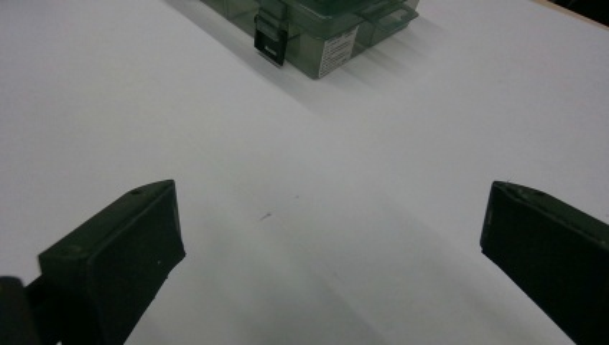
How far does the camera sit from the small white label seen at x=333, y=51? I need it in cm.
20.7 centimeters.
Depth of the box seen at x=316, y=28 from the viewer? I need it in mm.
184 millimeters.
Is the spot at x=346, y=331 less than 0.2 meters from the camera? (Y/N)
Y.
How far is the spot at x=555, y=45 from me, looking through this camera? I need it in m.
0.288 meters.
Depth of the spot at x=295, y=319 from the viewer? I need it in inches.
5.1 inches.
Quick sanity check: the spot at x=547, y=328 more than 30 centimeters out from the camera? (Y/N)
N.
